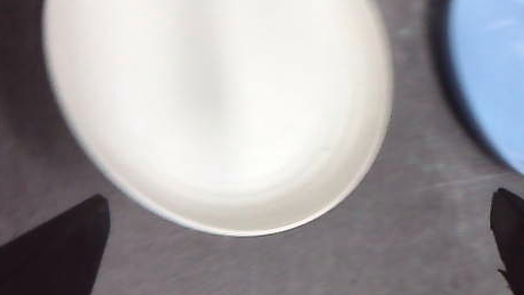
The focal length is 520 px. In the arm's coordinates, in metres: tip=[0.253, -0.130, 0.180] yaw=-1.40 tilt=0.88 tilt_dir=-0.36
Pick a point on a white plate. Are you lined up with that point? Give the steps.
White plate: pixel (217, 41)
Going straight down, the gripper lands at: (133, 246)
Offset right in the image ≈ 0.033 m
Offset up in the image ≈ 0.113 m
Image right, in the arm's axes = (cos(yaw), sin(yaw)) = (cos(-1.40), sin(-1.40)) = (0.170, -0.985)
Image up, in the arm's axes = (-sin(yaw), cos(yaw)) = (0.985, 0.170)
Move = offset right × image right + offset up × image up = 0.033 × (0.170, -0.985) + 0.113 × (0.985, 0.170) = (0.117, -0.013) m
Goal = tip + move = (0.253, -0.130) + (0.117, -0.013) = (0.370, -0.143) m
Distance to move = √(0.117² + (-0.013)²) = 0.118 m
Lined up (within 0.02 m)? 0.118 ≥ 0.02, so no
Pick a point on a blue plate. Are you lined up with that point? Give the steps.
Blue plate: pixel (523, 48)
Going straight down, the gripper lands at: (133, 246)
Offset right in the image ≈ 0.318 m
Offset up in the image ≈ 0.175 m
Image right, in the arm's axes = (cos(yaw), sin(yaw)) = (cos(-1.40), sin(-1.40)) = (0.170, -0.985)
Image up, in the arm's axes = (-sin(yaw), cos(yaw)) = (0.985, 0.170)
Move = offset right × image right + offset up × image up = 0.318 × (0.170, -0.985) + 0.175 × (0.985, 0.170) = (0.226, -0.283) m
Goal = tip + move = (0.253, -0.130) + (0.226, -0.283) = (0.479, -0.413) m
Distance to move = √(0.226² + (-0.283)²) = 0.362 m
Lined up (within 0.02 m)? 0.362 ≥ 0.02, so no
